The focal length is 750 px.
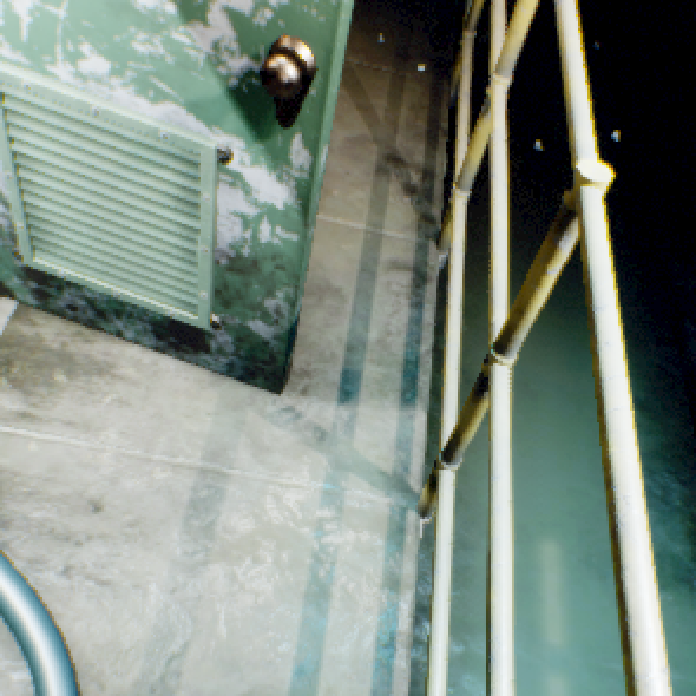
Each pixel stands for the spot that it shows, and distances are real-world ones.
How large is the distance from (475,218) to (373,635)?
3463mm

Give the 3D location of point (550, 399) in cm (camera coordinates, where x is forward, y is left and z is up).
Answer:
(403, -111, -30)

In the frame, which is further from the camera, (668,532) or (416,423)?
(668,532)

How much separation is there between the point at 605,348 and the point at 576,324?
351 cm

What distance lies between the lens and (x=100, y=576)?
200 centimetres

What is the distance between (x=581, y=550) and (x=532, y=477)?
1.42 ft

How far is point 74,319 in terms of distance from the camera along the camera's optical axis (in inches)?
100

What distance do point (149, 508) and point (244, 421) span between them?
412 mm

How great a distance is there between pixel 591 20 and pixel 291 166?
6.12 m

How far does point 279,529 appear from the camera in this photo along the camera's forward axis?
2.18m

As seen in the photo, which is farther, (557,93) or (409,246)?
(557,93)

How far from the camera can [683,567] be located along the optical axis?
346cm

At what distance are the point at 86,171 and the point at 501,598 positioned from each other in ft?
4.92

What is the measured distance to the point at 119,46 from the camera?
179 centimetres

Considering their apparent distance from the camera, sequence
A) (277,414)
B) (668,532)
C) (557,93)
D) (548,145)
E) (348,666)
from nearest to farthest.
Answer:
1. (348,666)
2. (277,414)
3. (668,532)
4. (548,145)
5. (557,93)

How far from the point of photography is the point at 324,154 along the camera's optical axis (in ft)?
6.08

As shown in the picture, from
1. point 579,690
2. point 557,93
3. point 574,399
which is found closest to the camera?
point 579,690

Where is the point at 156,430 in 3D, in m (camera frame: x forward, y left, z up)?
(2.34, 0.58, -0.26)

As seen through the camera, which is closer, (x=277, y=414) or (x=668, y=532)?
(x=277, y=414)

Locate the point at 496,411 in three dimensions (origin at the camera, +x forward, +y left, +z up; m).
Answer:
(1.65, -0.33, -0.15)

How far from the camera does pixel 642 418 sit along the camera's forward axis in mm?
4059

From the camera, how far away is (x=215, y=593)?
6.62 ft

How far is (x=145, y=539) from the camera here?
209cm
